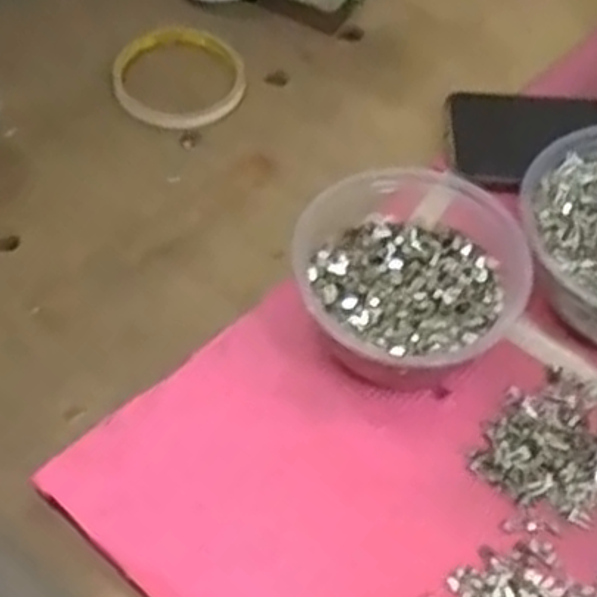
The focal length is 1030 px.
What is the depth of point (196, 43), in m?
0.651
